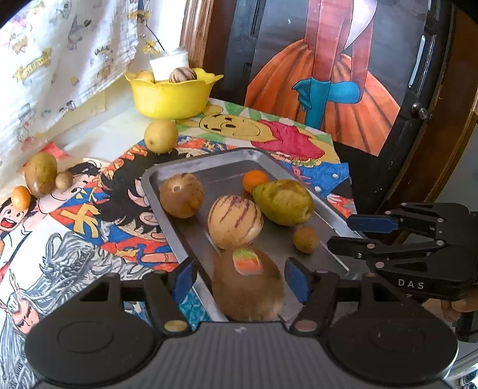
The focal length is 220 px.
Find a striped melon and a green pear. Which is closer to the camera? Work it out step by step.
Striped melon: at (234, 217), depth ≈ 19.4 cm
Green pear: at (286, 203), depth ≈ 22.5 cm
Depths: 19.4 < 22.5
Closer to the camera: striped melon
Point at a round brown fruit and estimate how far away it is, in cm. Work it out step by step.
Position in the image: (181, 195)
Edge pixels: (181, 173), (181, 218)
Size in pixels = 218 - 173 = 45 px
Actual size ≈ 4.7 cm
Depth = focal length × actual size / size in pixels = 220 × 4.7 / 45 = 23.0 cm
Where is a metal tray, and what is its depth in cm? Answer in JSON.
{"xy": [220, 173], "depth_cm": 31.3}
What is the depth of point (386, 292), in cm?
7.5
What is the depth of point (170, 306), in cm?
7.1
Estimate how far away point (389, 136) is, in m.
0.722
